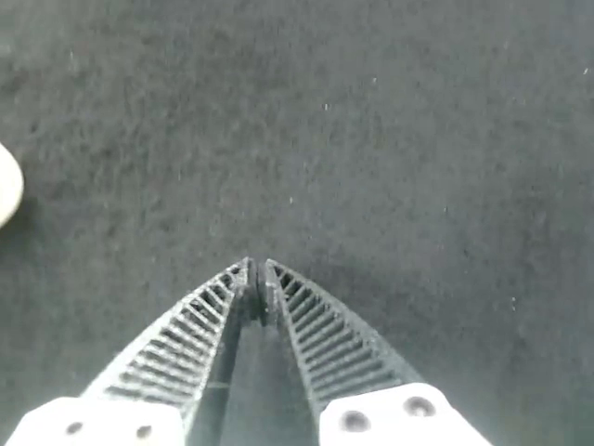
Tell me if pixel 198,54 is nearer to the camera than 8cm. No.
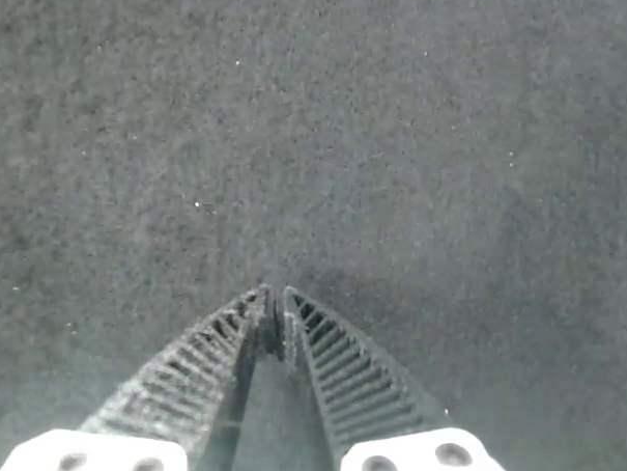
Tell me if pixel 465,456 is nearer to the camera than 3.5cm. No.
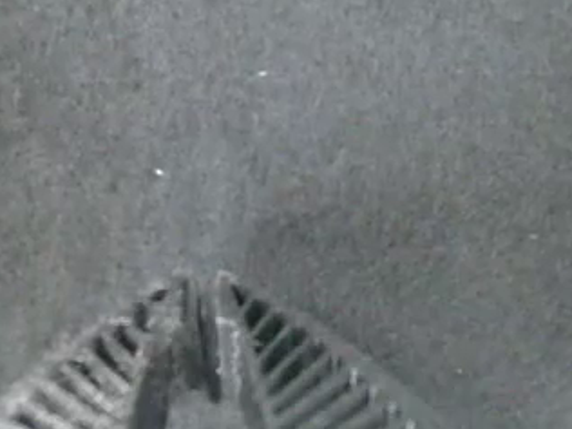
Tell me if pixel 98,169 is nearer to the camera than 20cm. Yes.
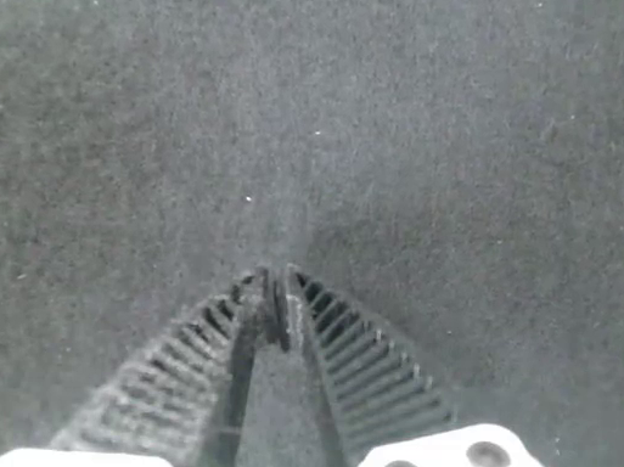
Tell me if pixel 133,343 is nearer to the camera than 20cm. Yes.
